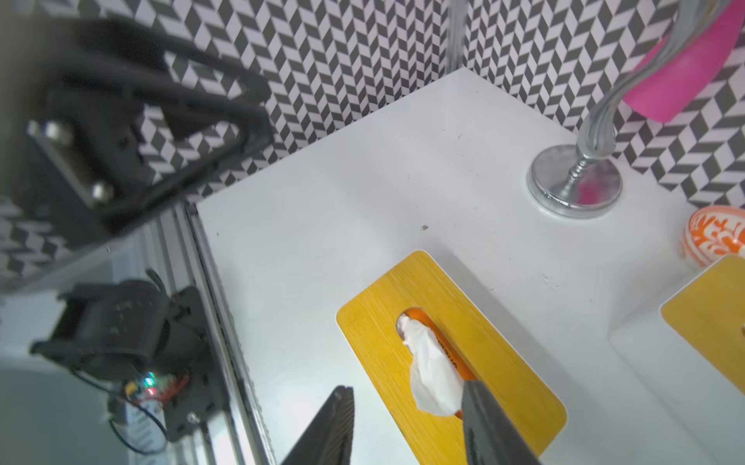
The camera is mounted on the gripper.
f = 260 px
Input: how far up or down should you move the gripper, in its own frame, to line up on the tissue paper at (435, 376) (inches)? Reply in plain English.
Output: In gripper coordinates, the vertical correction needed to align with the tissue paper at (435, 376) is 4.1 inches down.
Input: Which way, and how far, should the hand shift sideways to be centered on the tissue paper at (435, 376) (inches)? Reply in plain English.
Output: The horizontal offset in the image from the tool tip to the tissue paper is 1.5 inches right.
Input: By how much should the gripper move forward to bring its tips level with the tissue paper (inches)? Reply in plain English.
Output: Only counting the approach direction, the tissue paper is forward of the fingertip plane by 3.4 inches.
